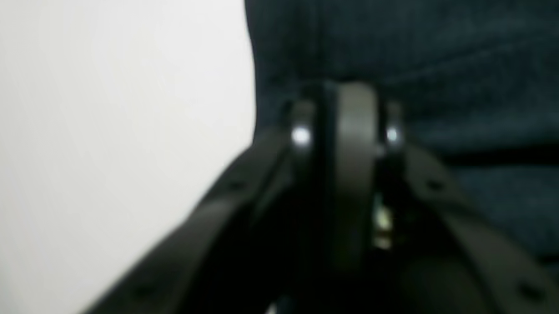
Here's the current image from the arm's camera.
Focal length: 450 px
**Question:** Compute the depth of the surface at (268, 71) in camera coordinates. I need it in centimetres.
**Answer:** 13.5

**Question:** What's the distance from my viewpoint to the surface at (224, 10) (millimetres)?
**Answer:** 149

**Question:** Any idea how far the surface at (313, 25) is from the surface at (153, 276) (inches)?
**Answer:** 3.4

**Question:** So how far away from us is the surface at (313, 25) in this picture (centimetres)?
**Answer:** 12.6

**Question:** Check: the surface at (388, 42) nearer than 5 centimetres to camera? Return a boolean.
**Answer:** false

